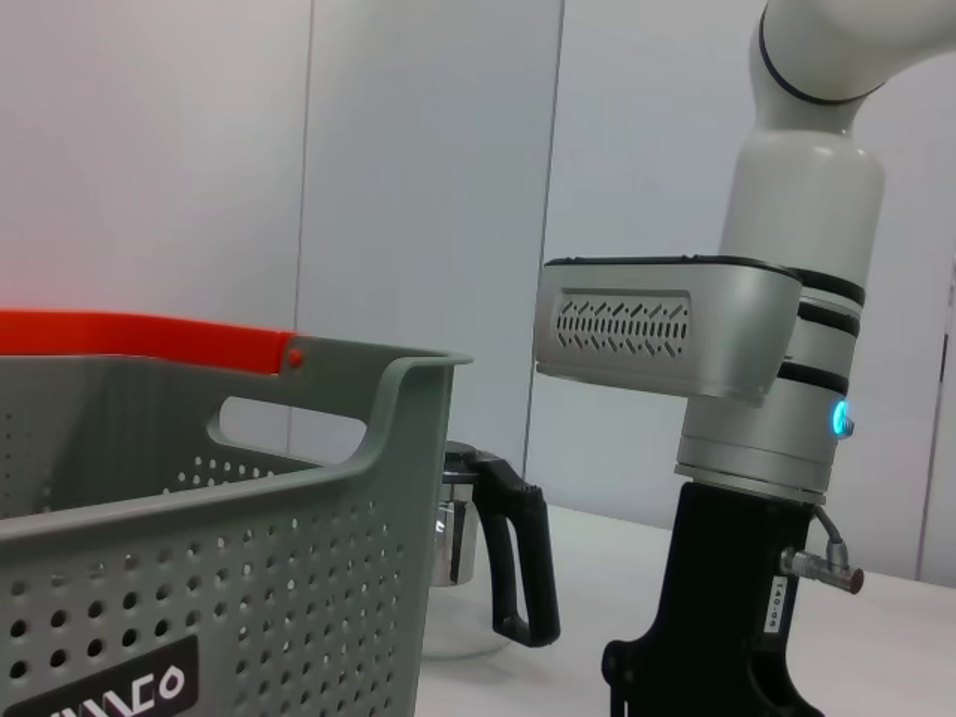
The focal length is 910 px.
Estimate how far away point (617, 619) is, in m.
0.645
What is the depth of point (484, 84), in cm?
83.5
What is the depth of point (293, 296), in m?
0.655
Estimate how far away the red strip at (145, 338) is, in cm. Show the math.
Real size ≈ 2.2 cm
Edge pixels: (144, 355), (147, 315)
Size in pixels = √((147 - 144)² + (355 - 315)²) = 40 px
Distance from the camera = focal length × real size / size in pixels = 910 × 2.2 / 40 = 50.1 cm
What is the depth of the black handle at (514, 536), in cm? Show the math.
Real size ≈ 10.8 cm
Edge pixels: (503, 460), (532, 646)
Size in pixels = √((532 - 503)² + (646 - 460)²) = 188 px
Distance from the camera = focal length × real size / size in pixels = 910 × 10.8 / 188 = 52.3 cm
